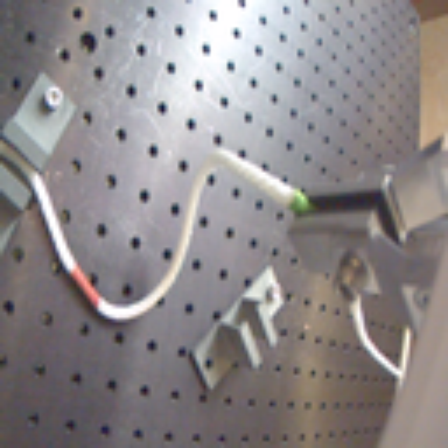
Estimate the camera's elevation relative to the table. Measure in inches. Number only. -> 9.1
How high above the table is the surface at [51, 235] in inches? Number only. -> 0.0
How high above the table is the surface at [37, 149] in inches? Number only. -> 0.7
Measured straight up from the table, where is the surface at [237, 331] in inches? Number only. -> 0.9
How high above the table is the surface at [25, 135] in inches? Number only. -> 0.6
